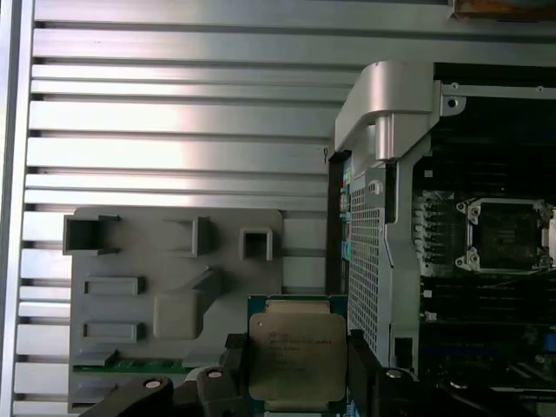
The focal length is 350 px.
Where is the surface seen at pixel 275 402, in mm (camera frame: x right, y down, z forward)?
(0, 83, 149)

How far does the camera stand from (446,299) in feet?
1.122

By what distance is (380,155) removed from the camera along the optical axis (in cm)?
20.6

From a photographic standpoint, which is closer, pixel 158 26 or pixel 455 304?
pixel 455 304

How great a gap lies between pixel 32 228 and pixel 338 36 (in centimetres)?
39.0

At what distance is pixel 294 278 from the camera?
0.364m

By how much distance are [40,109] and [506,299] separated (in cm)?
52.5

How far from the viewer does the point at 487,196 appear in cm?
34.4

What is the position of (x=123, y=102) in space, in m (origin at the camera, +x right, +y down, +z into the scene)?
(-0.165, -0.118, 0.371)

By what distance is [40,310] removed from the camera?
363 mm

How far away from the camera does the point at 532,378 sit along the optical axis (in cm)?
28.5

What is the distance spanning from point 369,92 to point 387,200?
0.065 m

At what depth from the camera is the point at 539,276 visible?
0.342 meters

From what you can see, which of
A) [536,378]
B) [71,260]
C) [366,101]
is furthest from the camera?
[71,260]

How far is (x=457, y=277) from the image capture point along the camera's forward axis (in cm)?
34.3

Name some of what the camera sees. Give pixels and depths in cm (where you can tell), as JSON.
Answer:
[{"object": "cpu", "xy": [296, 361], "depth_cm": 14.9}, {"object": "grey parts tray", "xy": [174, 287]}, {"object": "socket", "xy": [506, 235], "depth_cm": 34.2}, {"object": "perforated case wall", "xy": [369, 260], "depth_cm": 24.3}]

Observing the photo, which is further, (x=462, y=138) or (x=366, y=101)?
(x=462, y=138)

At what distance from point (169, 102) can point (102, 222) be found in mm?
147
